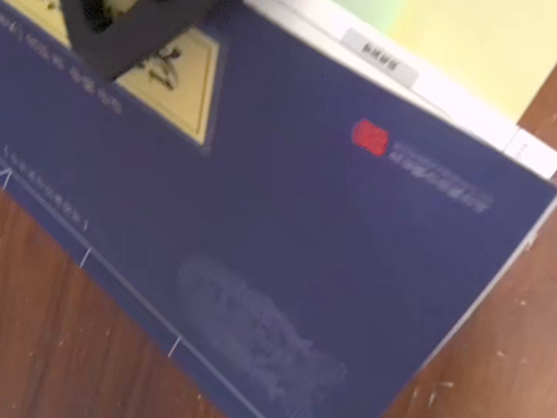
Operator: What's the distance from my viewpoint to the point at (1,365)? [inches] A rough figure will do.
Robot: It's roughly 9 in from the lens.
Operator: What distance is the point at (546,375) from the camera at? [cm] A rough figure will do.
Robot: About 16 cm from the camera.
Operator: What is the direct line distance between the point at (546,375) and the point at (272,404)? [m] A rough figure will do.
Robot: That's roughly 0.09 m.
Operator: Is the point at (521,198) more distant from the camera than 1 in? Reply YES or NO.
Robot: YES
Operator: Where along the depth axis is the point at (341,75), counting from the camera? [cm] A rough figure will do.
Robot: The camera is 9 cm from the point at (341,75).
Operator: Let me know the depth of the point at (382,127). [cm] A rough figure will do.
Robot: Around 10 cm.
